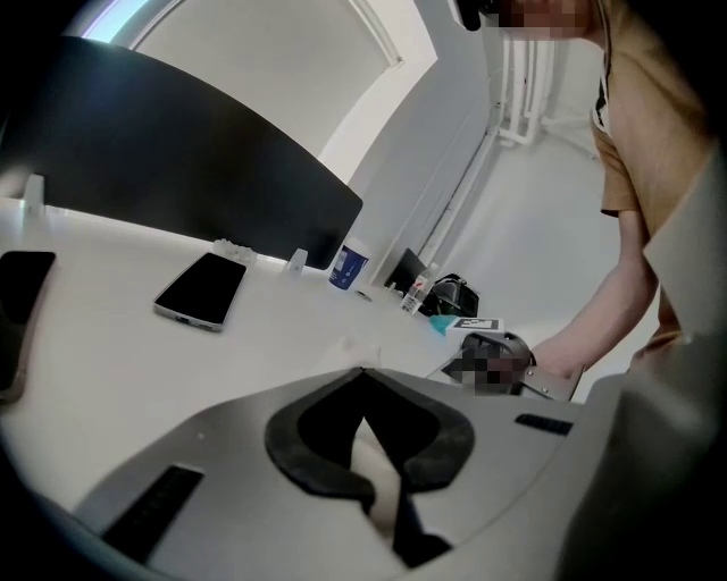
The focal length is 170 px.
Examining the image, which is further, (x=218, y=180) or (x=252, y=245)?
(x=252, y=245)

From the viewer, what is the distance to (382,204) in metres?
0.70

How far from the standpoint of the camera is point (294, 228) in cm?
36.1

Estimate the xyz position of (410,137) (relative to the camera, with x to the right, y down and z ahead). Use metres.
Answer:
(0.197, -0.650, 0.570)

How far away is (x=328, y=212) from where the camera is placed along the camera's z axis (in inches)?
15.84

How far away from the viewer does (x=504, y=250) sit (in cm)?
145.0

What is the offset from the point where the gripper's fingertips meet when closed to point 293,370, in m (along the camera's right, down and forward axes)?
(-0.080, 0.028, 0.049)

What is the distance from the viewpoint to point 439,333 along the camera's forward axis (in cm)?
70.7

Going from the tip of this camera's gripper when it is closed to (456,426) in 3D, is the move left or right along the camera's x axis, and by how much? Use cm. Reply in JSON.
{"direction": "right", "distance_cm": 2.5}

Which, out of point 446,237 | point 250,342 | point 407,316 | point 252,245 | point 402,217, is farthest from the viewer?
point 446,237

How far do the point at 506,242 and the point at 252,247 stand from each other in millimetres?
2086

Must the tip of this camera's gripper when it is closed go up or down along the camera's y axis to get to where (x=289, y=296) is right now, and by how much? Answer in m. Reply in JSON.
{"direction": "up", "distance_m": 0.043}

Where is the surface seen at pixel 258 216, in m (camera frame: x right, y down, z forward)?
(-0.205, -0.145, 0.286)

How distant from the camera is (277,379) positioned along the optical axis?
0.14 metres

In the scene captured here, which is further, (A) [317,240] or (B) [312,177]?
(A) [317,240]

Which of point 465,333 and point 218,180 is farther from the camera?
point 218,180

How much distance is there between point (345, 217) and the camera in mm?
450

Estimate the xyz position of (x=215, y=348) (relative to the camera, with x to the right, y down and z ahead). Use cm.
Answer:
(-13.3, 5.2, 12.1)

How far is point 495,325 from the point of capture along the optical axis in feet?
0.54

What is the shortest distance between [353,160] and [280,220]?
33.5 centimetres

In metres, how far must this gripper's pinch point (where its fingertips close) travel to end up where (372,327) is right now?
0.27

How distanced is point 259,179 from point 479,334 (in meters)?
0.40

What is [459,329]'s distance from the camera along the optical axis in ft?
0.58

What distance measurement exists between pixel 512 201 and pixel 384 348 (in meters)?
2.20

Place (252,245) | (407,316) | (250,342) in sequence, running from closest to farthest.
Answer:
1. (250,342)
2. (252,245)
3. (407,316)

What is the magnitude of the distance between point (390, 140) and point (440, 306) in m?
0.93

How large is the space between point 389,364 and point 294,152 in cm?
42.5
